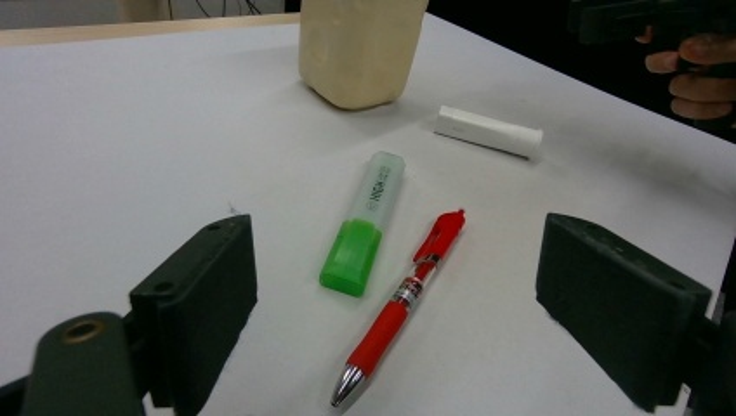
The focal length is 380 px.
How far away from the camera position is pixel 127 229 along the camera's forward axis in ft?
0.644

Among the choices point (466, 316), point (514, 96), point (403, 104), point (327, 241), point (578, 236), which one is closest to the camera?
point (578, 236)

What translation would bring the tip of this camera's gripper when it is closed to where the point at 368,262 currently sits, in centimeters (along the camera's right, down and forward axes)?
(-0.9, 2.1, 8.6)

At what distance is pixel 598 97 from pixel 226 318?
1.814ft

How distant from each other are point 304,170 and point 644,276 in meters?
0.219

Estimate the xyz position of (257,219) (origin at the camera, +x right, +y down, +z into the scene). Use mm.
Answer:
(-64, 6, 220)

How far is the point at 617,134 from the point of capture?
413 millimetres

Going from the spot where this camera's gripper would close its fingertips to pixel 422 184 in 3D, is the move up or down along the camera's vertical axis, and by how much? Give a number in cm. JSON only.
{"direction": "up", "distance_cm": 2.5}

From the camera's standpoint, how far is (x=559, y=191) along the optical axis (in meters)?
0.304

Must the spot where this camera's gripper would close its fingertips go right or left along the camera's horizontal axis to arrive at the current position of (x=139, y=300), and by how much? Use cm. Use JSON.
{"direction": "left", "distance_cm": 4.6}

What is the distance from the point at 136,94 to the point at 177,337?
0.300 metres

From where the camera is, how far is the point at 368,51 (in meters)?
0.294

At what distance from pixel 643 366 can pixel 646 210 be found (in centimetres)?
29.7

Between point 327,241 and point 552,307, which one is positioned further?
point 327,241

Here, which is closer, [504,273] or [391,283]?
[391,283]

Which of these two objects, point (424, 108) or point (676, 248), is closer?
point (676, 248)

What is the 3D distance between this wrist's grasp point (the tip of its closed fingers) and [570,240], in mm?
46

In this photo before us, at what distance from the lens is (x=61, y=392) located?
46 millimetres

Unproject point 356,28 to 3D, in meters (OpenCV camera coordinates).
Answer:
(-0.008, -0.132, 0.275)

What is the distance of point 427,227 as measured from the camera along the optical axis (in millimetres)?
243

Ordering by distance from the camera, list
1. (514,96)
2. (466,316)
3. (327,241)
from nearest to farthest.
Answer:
1. (466,316)
2. (327,241)
3. (514,96)

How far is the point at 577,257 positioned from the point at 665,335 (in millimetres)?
23

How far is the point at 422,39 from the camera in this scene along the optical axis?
1.767 ft

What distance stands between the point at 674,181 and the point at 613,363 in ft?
1.217

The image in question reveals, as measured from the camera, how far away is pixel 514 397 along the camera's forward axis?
168 millimetres

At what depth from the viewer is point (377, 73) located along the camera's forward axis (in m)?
0.319

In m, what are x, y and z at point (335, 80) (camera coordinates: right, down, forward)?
(-0.026, -0.103, 0.303)
